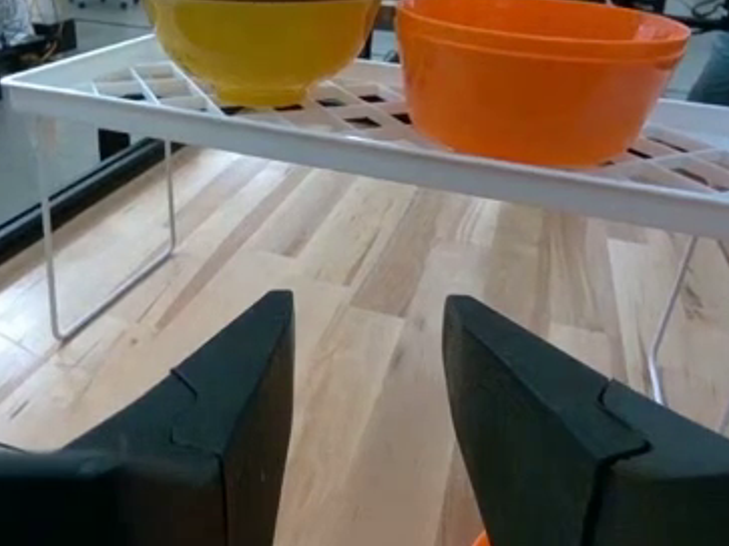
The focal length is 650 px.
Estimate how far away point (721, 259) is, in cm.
50.4
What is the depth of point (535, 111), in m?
0.24
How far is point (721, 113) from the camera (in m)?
0.32
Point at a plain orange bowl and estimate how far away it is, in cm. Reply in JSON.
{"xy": [511, 107], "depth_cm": 24.3}
